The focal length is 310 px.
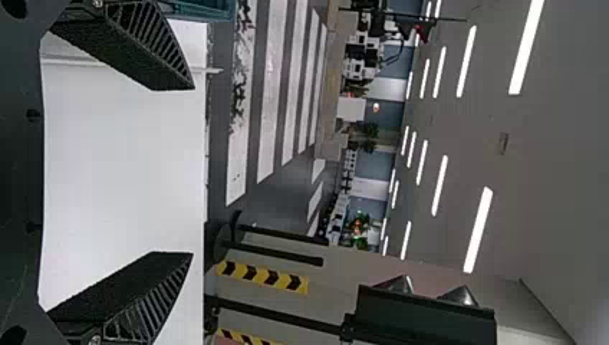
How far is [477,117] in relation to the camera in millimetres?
4778

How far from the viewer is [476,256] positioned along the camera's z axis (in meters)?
3.974

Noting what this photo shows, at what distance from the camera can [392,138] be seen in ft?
47.480

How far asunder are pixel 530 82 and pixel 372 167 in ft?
38.218

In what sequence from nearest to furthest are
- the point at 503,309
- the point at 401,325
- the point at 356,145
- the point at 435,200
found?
1. the point at 401,325
2. the point at 503,309
3. the point at 435,200
4. the point at 356,145

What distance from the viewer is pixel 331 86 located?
23.053ft

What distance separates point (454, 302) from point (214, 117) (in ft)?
6.257

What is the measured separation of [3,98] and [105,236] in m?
0.384

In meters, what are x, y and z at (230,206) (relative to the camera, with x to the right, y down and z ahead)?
(-0.658, 0.313, 2.771)

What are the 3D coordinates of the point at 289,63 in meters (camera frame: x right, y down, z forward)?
(-0.190, -1.335, 3.876)

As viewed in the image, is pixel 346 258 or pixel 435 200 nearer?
pixel 346 258

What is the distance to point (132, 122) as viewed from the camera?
1.504 ft

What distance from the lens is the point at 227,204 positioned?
2694 millimetres

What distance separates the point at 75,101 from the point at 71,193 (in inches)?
4.37

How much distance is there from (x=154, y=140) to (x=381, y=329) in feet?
5.292

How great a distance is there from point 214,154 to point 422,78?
32.784ft

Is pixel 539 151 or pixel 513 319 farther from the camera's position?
pixel 539 151

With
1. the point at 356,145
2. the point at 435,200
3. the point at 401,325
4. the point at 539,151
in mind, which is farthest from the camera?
the point at 356,145

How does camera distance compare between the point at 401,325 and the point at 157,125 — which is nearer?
the point at 157,125

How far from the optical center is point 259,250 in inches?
99.35

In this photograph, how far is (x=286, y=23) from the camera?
138.00 inches

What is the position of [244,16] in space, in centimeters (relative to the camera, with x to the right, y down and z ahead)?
(-47.3, -122.6, 245.7)

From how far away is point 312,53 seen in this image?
5.068 metres
